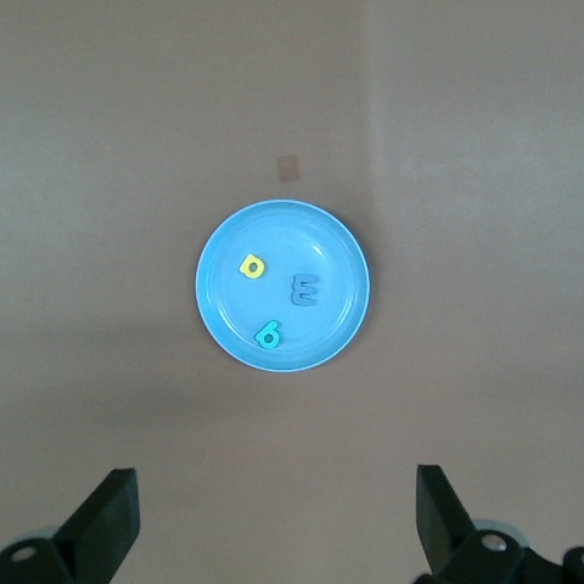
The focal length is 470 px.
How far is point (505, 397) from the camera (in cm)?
57.6
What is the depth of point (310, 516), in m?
0.596
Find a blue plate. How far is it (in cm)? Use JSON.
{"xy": [282, 285], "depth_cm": 55.6}
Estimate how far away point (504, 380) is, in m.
0.574
